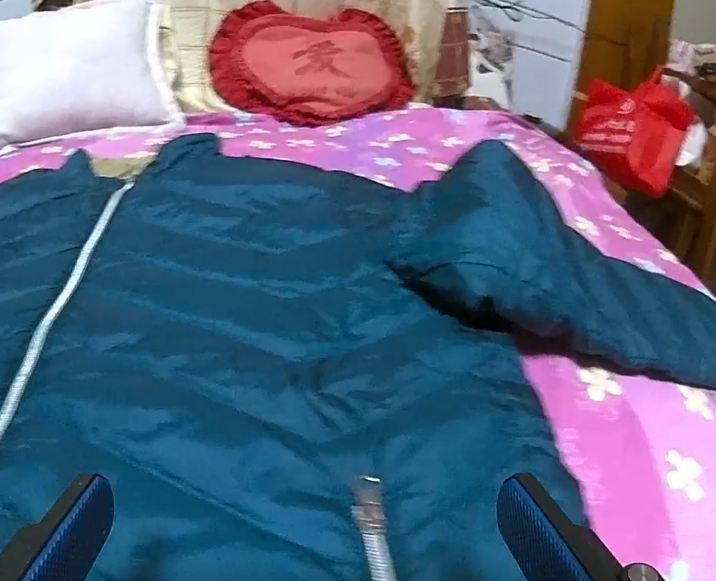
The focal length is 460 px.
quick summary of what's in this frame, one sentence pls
A dark teal jacket is spread out on a bed with a pink floral cover, with pillows behind it and the gripper's fingers at the bottom edge.
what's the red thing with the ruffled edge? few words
a heart-shaped cushion
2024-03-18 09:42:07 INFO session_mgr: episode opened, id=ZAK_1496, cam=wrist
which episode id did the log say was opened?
ZAK_1496
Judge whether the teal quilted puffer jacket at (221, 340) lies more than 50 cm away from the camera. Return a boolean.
False
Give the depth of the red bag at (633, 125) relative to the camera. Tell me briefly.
Approximately 97.1 cm.
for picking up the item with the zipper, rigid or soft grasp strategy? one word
soft
